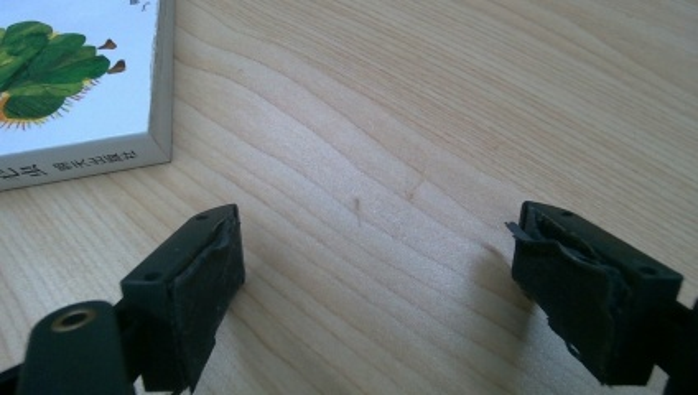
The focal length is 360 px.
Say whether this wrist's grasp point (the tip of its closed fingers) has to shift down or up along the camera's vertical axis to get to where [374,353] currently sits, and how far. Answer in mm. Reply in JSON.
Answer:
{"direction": "down", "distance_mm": 34}

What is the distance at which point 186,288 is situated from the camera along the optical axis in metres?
0.06

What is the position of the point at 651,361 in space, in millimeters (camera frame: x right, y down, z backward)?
(53, 29, -62)

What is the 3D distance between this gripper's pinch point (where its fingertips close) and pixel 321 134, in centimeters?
3.8

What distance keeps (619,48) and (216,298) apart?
7.13 inches

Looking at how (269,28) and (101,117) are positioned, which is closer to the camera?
(101,117)

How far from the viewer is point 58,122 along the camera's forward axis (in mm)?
111

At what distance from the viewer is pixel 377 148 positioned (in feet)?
0.41

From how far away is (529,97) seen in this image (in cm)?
13.6

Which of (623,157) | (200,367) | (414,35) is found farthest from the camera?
(414,35)

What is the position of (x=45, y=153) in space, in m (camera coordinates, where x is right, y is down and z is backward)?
(-0.091, -0.013, -0.107)

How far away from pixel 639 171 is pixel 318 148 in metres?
0.11

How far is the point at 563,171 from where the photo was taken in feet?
0.39

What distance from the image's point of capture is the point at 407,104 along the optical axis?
135 mm

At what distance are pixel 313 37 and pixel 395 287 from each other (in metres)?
0.11

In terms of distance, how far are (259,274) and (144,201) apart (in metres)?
0.05

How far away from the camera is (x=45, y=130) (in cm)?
10.9

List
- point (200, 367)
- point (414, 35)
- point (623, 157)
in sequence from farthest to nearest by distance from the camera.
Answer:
point (414, 35)
point (623, 157)
point (200, 367)

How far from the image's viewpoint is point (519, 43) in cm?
15.1

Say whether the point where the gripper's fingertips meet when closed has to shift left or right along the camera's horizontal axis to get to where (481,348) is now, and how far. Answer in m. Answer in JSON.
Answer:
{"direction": "right", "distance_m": 0.026}

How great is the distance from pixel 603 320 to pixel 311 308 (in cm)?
6.6

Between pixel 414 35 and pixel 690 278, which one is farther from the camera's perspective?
pixel 414 35

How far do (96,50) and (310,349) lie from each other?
127 mm

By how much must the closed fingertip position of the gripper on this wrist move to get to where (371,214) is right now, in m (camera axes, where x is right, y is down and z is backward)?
(-0.002, -0.001, 0.000)

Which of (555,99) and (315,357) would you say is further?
(555,99)

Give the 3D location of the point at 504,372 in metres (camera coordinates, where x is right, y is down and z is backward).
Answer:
(0.040, 0.045, -0.091)

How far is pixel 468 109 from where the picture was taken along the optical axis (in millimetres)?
134
